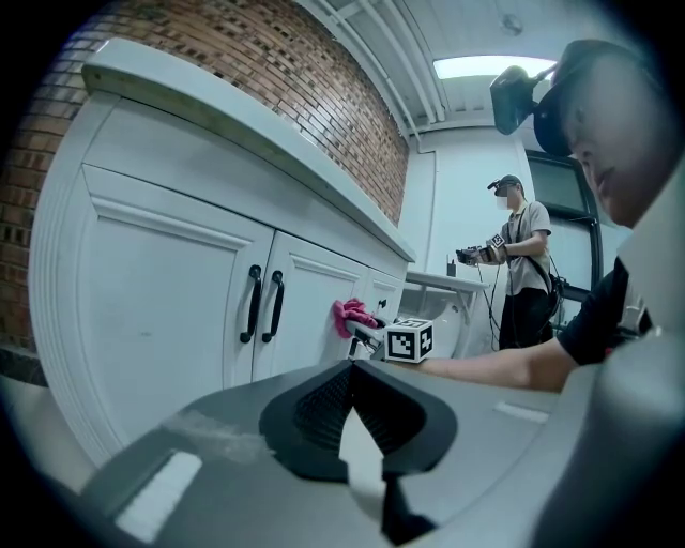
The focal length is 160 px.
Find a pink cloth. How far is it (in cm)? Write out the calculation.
Pixel: (353, 308)
Endpoints: (334, 322), (364, 311)
Apparent span = sqrt((364 - 334)**2 + (322 - 311)**2) = 32 px
Actual span ~ 7.9 cm
Distance from the camera = focal length * actual span / apparent span = 160 * 7.9 / 32 = 39.5 cm
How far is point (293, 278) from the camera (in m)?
0.284
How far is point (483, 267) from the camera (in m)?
1.226
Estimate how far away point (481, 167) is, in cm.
128.8
